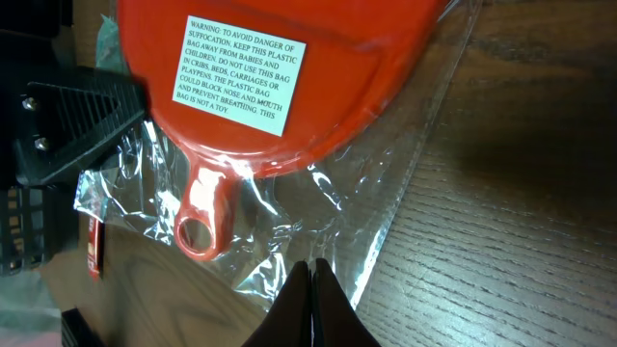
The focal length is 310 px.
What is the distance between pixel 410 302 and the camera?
14.5 centimetres

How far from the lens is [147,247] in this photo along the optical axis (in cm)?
33.6

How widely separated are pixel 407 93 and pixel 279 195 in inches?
3.83

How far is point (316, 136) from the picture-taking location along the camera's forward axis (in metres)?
0.129

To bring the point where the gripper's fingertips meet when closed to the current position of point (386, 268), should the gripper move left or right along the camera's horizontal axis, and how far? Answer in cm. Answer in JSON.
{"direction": "right", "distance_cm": 3.9}

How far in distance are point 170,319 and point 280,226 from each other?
0.201 m

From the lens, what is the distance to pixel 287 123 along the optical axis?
0.430 feet

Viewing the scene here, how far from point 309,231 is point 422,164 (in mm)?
77

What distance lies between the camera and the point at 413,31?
11.7 centimetres

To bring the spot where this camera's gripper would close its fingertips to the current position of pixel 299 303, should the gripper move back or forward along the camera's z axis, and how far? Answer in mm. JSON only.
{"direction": "back", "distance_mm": 28}

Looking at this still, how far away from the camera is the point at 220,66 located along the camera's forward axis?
0.451ft

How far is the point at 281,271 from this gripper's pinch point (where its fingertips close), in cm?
11.2

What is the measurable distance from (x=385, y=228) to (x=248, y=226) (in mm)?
102

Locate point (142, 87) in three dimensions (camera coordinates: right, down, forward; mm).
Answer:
(-81, -42, 154)

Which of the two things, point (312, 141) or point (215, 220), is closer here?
point (312, 141)

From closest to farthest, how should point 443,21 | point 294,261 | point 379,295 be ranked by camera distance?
point 443,21 → point 379,295 → point 294,261

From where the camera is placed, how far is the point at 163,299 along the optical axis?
0.320 meters

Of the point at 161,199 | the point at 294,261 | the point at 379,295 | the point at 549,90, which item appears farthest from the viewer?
the point at 161,199

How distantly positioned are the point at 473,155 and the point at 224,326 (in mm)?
223

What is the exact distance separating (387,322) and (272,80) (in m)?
0.127

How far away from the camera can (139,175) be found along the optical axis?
1.040 feet

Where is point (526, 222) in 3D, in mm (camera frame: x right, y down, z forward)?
(81, 18, 114)

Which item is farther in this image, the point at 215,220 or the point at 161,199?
the point at 161,199

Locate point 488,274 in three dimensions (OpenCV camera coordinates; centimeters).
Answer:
(7.2, 4.0, 12.3)

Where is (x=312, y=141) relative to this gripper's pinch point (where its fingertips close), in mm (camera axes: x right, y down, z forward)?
(3, -48, 35)

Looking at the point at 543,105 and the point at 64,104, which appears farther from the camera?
the point at 64,104

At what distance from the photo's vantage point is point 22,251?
17.91 inches
